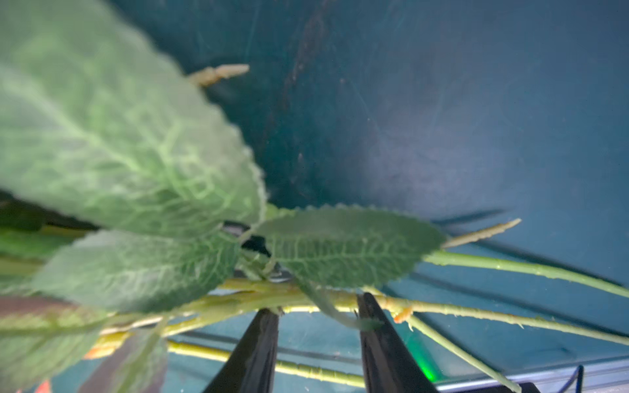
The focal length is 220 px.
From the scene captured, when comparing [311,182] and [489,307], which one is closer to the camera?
[311,182]

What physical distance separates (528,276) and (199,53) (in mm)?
206

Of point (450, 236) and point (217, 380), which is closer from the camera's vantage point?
point (217, 380)

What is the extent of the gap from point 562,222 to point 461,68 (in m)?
0.111

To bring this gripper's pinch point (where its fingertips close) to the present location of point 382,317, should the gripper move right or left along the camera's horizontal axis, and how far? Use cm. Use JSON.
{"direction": "right", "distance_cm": 2.5}

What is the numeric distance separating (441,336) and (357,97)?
6.30 inches

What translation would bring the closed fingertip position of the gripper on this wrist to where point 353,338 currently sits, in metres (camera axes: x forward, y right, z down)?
(0.042, 0.024, 0.036)

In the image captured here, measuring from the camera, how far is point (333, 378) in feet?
0.479

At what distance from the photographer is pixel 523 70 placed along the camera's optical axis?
8.5 centimetres

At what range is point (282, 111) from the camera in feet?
0.257

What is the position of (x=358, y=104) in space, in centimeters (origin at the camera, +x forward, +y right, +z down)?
(8.1, 1.7, -2.9)

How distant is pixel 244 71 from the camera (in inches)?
2.81

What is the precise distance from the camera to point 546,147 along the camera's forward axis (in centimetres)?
10.0

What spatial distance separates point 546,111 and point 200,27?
0.136 metres

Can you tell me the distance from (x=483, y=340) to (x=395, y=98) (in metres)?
0.183

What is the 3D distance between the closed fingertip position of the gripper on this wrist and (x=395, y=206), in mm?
57

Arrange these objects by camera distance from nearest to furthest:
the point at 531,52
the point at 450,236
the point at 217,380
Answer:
the point at 217,380 → the point at 531,52 → the point at 450,236

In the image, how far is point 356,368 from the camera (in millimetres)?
150

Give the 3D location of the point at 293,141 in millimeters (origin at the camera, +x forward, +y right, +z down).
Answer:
(83, -7, -16)

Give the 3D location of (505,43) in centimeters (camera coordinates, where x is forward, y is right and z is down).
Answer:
(8.0, 7.0, -4.9)

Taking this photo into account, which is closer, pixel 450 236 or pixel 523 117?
pixel 523 117

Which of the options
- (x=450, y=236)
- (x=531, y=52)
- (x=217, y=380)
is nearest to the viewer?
(x=217, y=380)

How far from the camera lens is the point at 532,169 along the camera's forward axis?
104mm

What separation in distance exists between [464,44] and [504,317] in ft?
0.547

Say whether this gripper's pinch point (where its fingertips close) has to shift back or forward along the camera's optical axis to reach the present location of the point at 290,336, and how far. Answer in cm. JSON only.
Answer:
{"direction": "forward", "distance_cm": 3.4}

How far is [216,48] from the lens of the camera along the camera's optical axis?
68 mm

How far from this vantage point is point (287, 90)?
76 mm
